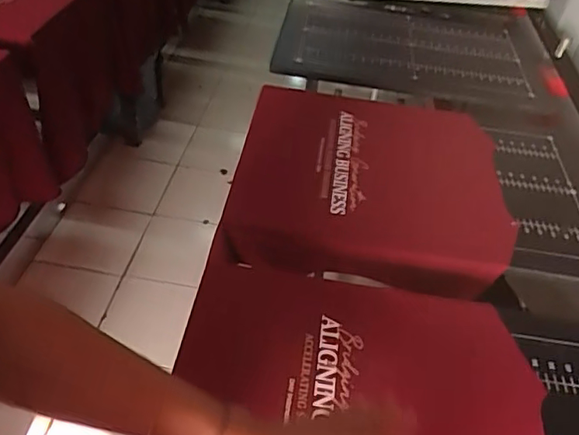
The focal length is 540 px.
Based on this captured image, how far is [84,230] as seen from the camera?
2.176 metres

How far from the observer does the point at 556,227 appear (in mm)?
845

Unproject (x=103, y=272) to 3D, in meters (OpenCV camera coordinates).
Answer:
(-0.648, 0.191, 1.893)

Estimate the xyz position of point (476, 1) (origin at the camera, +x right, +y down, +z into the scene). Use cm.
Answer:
(53.5, -61.5, 154.9)

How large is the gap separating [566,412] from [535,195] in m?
0.394

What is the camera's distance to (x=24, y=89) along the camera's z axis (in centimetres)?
129.2

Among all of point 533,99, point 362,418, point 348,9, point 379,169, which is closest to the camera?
point 362,418

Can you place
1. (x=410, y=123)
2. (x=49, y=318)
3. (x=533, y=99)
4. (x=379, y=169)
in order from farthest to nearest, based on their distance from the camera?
(x=533, y=99) → (x=410, y=123) → (x=379, y=169) → (x=49, y=318)

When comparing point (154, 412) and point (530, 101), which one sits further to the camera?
point (530, 101)

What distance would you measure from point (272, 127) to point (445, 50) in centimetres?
60.2

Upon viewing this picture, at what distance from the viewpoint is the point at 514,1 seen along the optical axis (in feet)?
4.660

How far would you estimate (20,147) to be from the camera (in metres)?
1.320

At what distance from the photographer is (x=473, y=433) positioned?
555mm

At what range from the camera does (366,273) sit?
833mm

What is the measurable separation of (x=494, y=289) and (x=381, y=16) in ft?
3.106

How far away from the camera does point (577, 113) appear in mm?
1191

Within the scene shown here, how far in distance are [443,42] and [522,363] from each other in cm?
96.3

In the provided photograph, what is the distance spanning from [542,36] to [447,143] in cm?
85.2

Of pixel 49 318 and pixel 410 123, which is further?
pixel 410 123

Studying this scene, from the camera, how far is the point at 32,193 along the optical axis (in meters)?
1.376

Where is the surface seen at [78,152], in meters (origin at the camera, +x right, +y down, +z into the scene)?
(-0.624, -0.191, 1.601)

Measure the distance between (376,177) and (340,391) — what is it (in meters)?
0.440

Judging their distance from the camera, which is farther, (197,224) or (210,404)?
(197,224)
